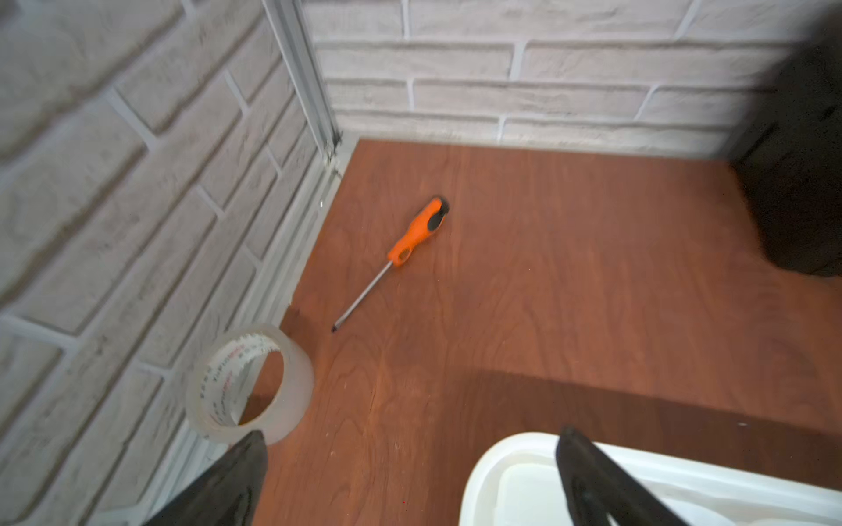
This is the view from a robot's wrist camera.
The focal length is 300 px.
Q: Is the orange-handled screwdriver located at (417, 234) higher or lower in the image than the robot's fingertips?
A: higher
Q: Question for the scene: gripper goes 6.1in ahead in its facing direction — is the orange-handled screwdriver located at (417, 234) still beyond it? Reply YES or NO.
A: YES
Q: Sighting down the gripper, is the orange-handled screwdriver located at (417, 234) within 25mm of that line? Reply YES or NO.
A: NO
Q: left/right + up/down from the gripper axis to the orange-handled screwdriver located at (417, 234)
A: 0.2in right and 1.5in down
